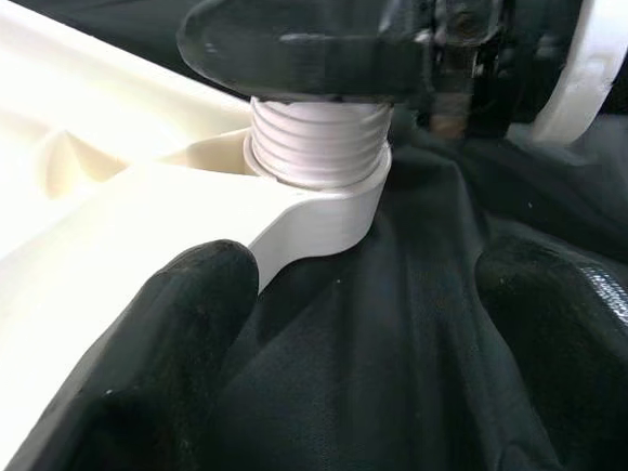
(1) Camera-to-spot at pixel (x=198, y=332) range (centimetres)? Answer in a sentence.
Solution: From where the picture was taken, the spot at pixel (x=198, y=332) is about 7.3cm away.
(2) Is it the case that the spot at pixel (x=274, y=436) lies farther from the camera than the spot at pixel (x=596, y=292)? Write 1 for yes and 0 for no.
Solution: 1
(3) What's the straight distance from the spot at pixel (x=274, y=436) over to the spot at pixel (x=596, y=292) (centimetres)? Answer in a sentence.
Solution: In the real scene, the spot at pixel (x=274, y=436) and the spot at pixel (x=596, y=292) are separated by 8.4cm, point to point.
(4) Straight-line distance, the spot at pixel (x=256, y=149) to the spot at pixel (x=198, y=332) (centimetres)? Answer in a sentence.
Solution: Measured in 3D, the distance from the spot at pixel (x=256, y=149) to the spot at pixel (x=198, y=332) is 7.4cm.
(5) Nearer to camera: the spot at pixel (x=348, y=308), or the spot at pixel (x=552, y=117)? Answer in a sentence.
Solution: Of the spot at pixel (x=348, y=308) and the spot at pixel (x=552, y=117), the camera is closer to the spot at pixel (x=552, y=117).
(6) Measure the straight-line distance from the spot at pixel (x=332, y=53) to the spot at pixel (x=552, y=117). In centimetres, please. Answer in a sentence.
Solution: The estimated distance from the spot at pixel (x=552, y=117) to the spot at pixel (x=332, y=53) is 4.8cm.
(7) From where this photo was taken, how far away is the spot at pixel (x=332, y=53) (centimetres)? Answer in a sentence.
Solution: Along the camera's viewing axis, the spot at pixel (x=332, y=53) is 8.2cm out.
